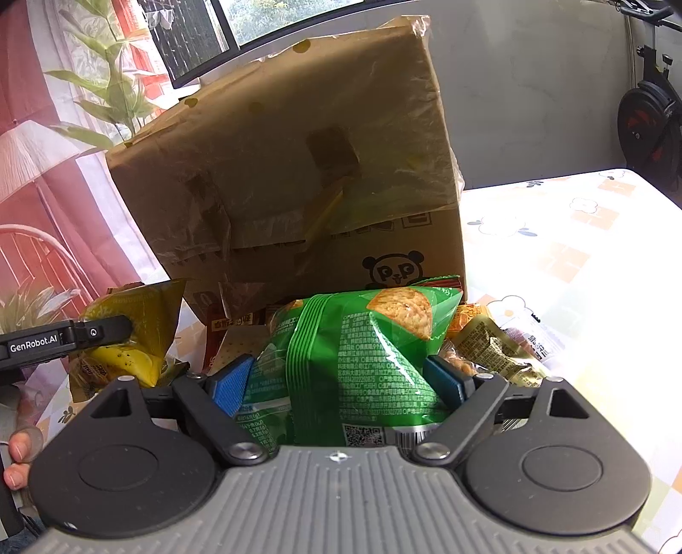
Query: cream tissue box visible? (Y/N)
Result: N
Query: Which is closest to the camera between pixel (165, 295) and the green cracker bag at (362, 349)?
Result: green cracker bag at (362, 349)
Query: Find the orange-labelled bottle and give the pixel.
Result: No orange-labelled bottle in this image
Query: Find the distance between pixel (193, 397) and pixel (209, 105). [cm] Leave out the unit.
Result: 18.2
